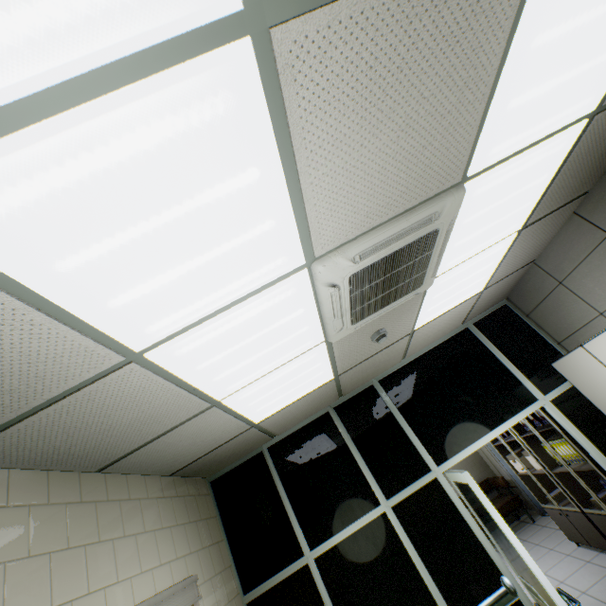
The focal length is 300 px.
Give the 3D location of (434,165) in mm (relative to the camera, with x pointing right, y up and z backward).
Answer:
(650, 683, -1502)

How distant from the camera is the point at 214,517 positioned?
11.6ft

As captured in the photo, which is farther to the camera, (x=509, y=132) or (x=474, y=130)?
(x=509, y=132)

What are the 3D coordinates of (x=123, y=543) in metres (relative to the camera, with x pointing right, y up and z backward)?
(-1.28, -1.71, -2.16)

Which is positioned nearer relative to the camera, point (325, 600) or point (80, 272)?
point (80, 272)

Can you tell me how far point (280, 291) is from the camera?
5.46 ft

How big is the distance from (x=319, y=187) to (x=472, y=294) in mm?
2947

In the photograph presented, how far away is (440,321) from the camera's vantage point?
12.0 feet

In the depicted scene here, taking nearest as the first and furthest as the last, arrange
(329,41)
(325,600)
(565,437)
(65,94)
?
(65,94), (329,41), (325,600), (565,437)

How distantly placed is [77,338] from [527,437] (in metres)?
5.99

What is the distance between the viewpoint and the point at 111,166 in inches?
33.5

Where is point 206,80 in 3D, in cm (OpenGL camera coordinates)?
(-26, 60, -81)

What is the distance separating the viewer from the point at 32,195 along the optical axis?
81cm

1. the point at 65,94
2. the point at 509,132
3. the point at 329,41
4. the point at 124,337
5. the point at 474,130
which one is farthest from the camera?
the point at 509,132

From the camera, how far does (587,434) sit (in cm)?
347

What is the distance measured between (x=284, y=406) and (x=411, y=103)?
282 centimetres

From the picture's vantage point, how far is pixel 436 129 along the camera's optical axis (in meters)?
1.33

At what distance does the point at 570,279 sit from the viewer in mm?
3395

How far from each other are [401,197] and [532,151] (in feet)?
3.26

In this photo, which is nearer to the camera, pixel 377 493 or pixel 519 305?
pixel 377 493

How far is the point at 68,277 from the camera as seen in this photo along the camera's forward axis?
3.38 ft

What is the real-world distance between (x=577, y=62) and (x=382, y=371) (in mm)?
3388

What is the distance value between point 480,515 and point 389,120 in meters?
3.73
